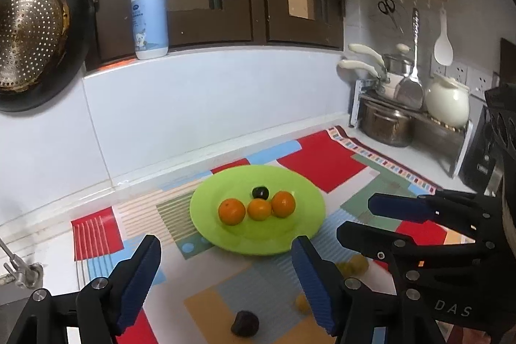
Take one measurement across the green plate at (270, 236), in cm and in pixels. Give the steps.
Actual size ≈ 21.5 cm
Opposite edges: (190, 210), (325, 210)
Apparent size = 325 − 190 = 135 px
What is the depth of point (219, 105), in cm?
42.0
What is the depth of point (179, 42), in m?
0.38
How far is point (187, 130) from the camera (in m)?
0.41
